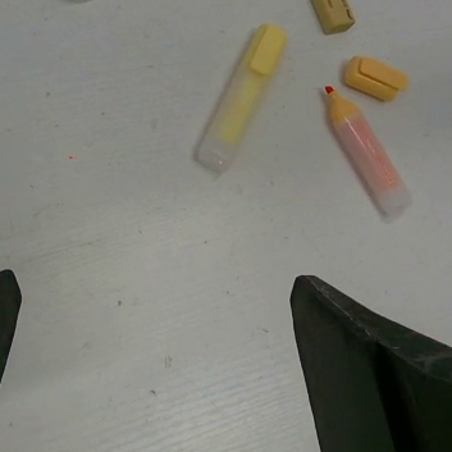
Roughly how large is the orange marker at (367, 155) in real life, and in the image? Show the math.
True size ≈ 10.5 cm
Opposite edges: (327, 88), (401, 212)
Size in the image = √((401 − 327)² + (212 − 88)²) = 144 px
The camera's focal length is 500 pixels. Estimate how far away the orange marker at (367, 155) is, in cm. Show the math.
Depth = focal length × true size ÷ size in the image = 500 × 10.5 ÷ 144 = 36.5 cm
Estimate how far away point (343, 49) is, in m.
0.386
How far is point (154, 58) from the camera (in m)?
0.341
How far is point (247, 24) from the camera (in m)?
0.367
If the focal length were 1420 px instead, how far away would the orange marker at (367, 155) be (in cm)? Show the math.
Depth = focal length × true size ÷ size in the image = 1420 × 10.5 ÷ 144 = 103.5 cm
